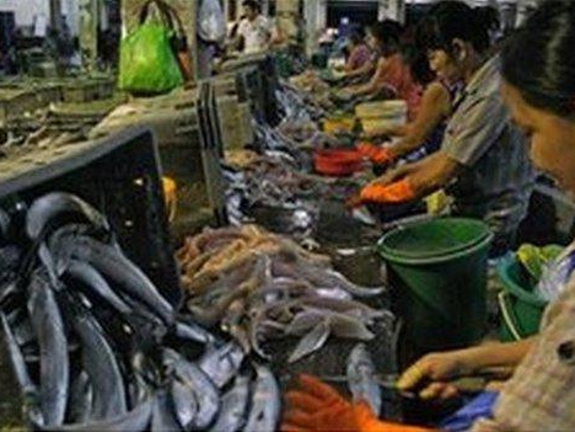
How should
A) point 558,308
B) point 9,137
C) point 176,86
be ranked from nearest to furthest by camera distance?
point 558,308, point 176,86, point 9,137

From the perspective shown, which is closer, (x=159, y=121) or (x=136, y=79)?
(x=159, y=121)

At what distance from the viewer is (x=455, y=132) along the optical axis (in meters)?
4.30

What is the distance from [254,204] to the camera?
16.3ft

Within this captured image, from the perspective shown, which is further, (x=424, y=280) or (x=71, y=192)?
(x=424, y=280)

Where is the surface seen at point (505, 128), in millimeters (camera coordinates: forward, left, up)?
(4192, -1113, 445)

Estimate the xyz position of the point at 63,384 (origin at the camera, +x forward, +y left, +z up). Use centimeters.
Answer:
(215, 58, -43)

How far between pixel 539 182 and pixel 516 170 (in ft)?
8.13

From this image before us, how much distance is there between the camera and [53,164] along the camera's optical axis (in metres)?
2.46

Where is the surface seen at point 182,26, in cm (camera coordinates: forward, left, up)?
(803, 101, 182)

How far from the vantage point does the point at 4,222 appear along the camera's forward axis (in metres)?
2.37

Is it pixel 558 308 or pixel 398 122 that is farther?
pixel 398 122

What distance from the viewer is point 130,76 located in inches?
229

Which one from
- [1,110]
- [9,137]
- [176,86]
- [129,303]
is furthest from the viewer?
[1,110]

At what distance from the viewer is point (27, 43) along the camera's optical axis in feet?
77.6

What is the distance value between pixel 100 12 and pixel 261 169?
17374 mm

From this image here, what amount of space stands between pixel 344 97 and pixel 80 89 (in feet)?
15.5

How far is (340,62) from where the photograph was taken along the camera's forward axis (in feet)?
70.3

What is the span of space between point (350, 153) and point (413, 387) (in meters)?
4.11

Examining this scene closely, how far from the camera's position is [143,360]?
2.49 m

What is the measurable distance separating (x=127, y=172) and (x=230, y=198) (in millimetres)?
1705

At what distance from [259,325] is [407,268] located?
74cm

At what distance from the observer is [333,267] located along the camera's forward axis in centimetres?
379
